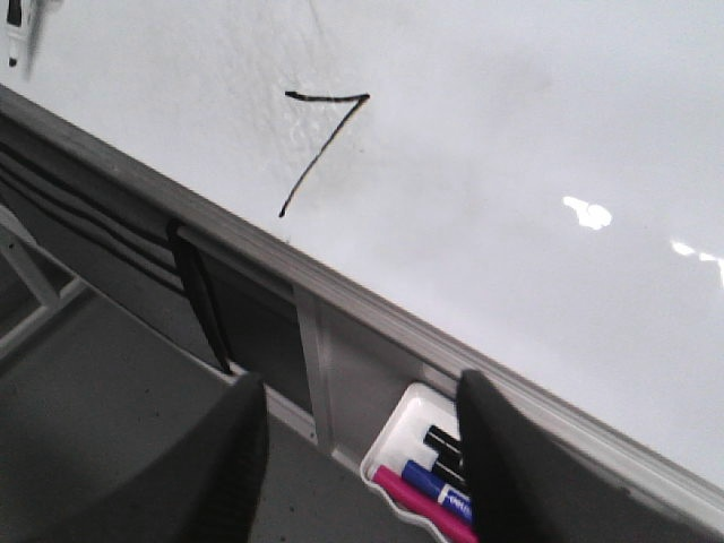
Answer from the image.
- The marker at (431, 485) — how much sideways and how much up or down to line up in centimetres? Round it. Say it as you would aloud.
- right: five centimetres and down: twenty-two centimetres
- In the direction the fingers point, how far is the marker at (431, 485) ahead of the jaws in centimetres? Round it. Say it as you would aloud.
- twenty-two centimetres
